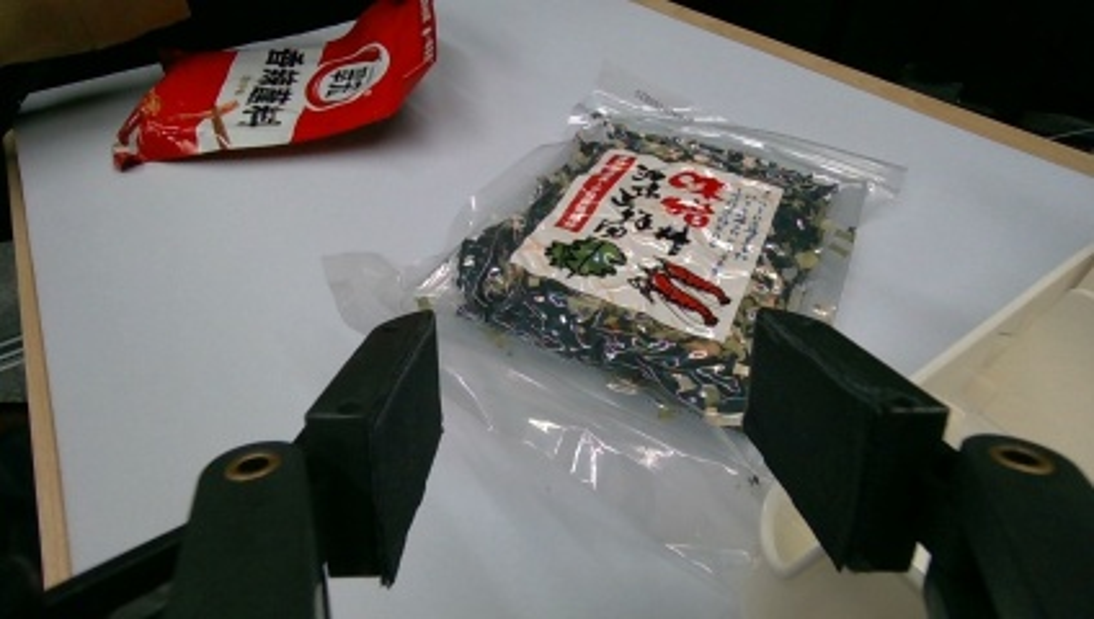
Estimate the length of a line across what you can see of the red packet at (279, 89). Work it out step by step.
Physical span ~ 21.3 cm
Edges: (117, 136), (435, 44)
Span in pixels = sqrt((435 - 117)**2 + (136 - 44)**2) = 331 px
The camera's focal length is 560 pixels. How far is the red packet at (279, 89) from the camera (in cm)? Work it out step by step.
Distance = focal length * physical span / span in pixels = 560 * 21.3 / 331 = 36.0 cm
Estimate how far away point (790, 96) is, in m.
0.399
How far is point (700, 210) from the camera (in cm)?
27.9
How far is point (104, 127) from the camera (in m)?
0.383
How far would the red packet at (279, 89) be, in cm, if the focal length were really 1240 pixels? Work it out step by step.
Distance = focal length * physical span / span in pixels = 1240 * 21.3 / 331 = 79.8 cm
